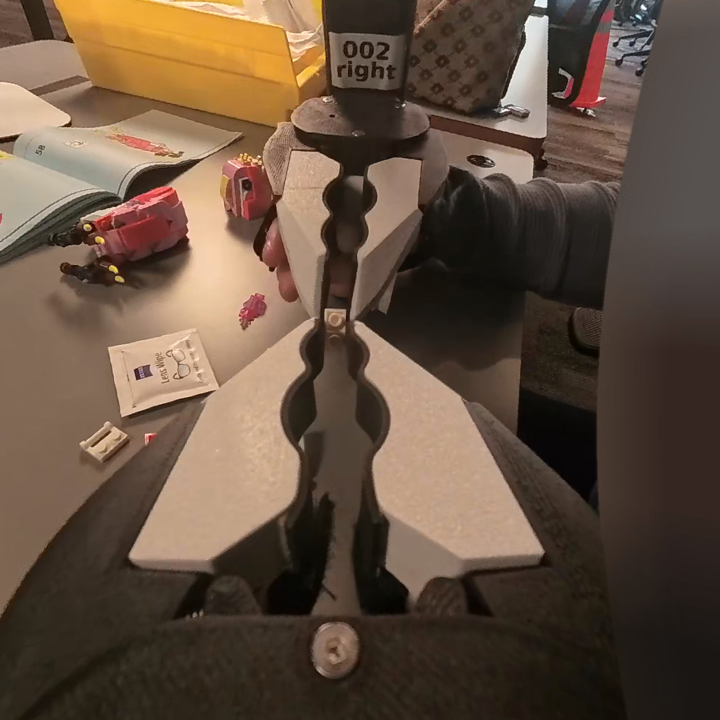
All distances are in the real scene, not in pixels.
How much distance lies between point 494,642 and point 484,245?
0.923 feet

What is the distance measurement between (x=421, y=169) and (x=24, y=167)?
13.16 inches

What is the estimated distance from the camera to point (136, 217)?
0.28 meters

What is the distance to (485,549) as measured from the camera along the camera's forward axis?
66 millimetres

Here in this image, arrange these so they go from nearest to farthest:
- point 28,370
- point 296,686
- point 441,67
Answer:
point 296,686 → point 28,370 → point 441,67

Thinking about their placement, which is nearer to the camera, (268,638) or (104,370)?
(268,638)

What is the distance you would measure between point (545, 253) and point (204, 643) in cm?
31.5

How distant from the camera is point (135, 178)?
1.235ft

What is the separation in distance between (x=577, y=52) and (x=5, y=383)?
7.329ft

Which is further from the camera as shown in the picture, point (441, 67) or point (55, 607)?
point (441, 67)

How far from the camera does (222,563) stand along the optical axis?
6.2cm

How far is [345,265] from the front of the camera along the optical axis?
0.23 metres

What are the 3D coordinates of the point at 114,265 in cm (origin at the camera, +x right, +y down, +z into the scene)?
(-17.3, -6.6, 28.4)

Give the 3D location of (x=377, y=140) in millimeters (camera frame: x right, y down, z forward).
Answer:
(8, -109, 208)

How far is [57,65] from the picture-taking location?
21.81 inches

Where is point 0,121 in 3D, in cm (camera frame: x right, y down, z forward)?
(-36.5, -24.1, 40.7)

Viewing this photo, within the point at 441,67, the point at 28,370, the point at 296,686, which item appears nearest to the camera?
the point at 296,686

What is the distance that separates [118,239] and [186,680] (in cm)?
29.2

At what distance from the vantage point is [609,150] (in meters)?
2.68

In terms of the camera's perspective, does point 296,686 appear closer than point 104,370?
Yes

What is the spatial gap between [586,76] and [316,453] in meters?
3.61

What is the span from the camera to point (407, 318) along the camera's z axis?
0.29 m

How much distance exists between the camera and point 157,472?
7.6 centimetres
